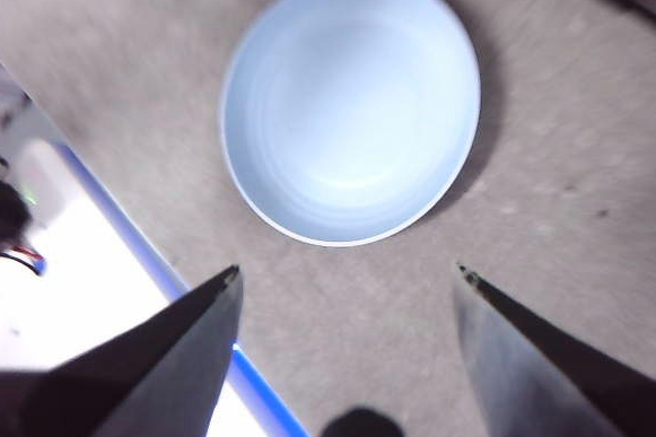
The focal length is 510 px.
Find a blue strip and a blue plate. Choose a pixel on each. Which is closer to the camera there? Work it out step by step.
Blue strip: pixel (156, 262), depth: about 43.9 cm
Blue plate: pixel (349, 103), depth: about 38.3 cm
Comparison: 38.3 < 43.9
Closer to the camera: blue plate
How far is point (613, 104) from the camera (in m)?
0.318
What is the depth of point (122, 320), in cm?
44.3
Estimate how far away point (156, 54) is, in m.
0.454
